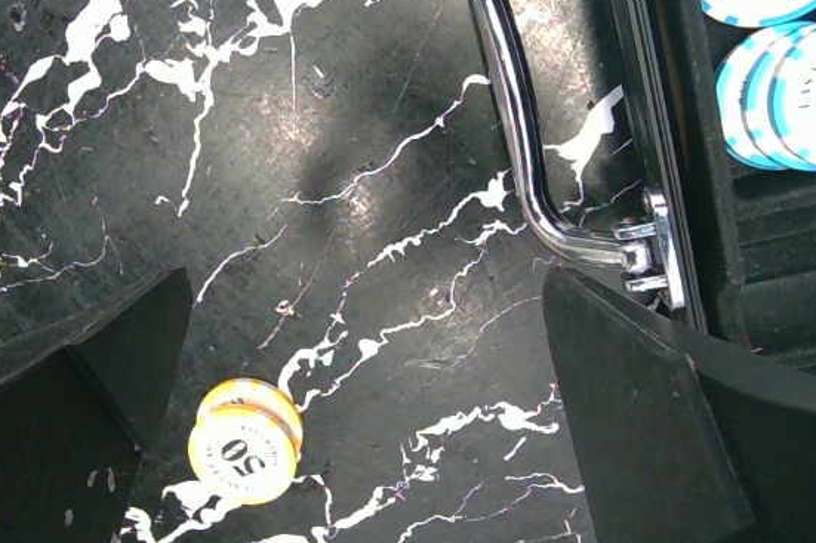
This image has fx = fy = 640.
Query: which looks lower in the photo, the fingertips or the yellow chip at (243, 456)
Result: The yellow chip at (243, 456)
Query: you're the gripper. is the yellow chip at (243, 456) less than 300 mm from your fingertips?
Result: Yes
